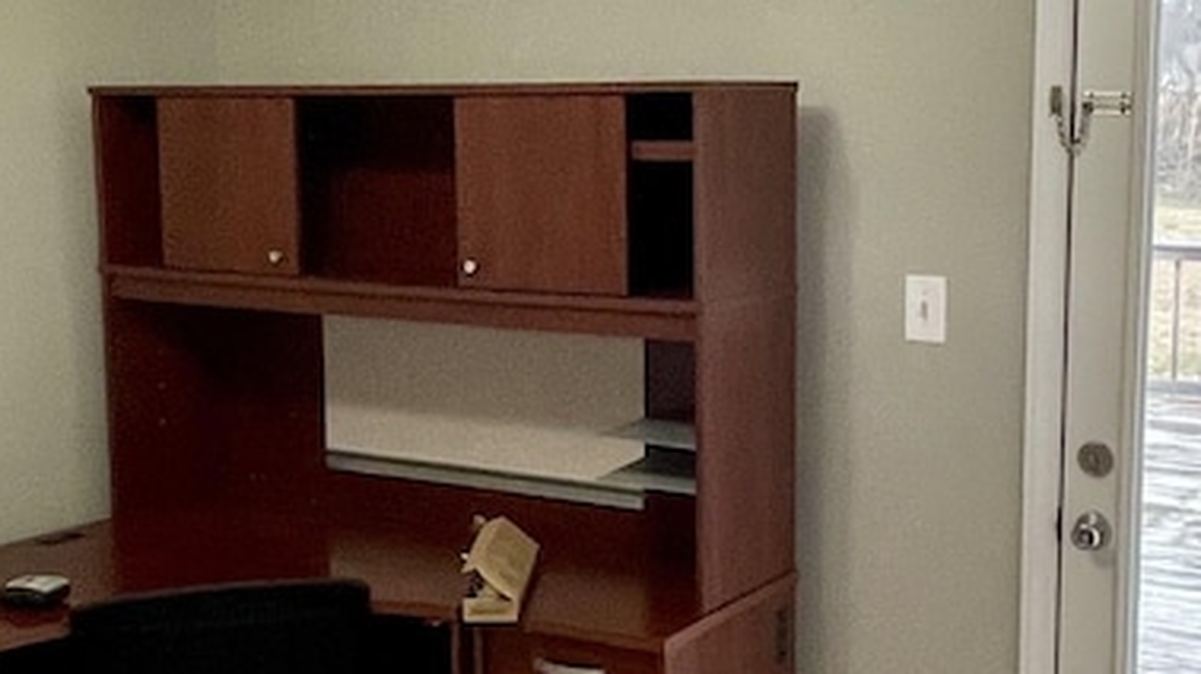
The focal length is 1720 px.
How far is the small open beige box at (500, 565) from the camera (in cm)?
309.0
